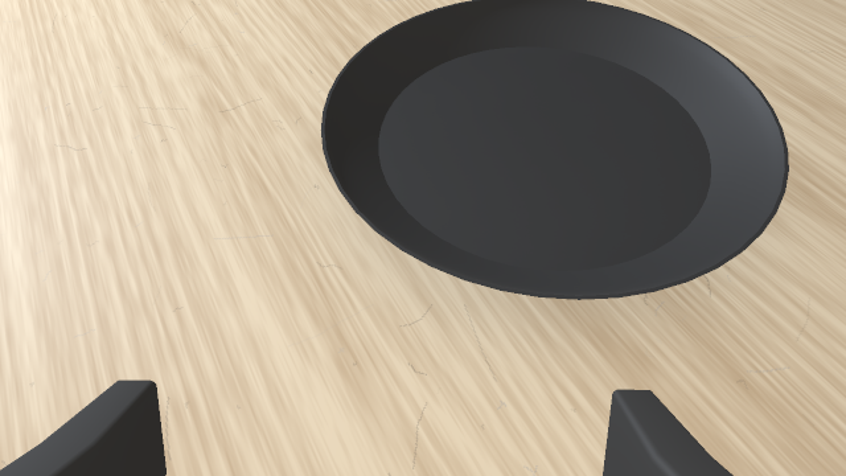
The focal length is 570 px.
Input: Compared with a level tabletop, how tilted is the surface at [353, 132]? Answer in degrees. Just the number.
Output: 34
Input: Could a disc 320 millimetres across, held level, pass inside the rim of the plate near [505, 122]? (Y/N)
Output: N
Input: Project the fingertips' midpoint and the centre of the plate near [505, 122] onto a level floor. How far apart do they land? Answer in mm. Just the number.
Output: 138
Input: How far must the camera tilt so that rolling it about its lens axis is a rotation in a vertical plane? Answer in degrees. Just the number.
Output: 51
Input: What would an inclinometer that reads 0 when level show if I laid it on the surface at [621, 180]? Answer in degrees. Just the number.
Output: 0
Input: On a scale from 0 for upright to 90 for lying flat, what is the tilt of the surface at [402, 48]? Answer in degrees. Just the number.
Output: 53
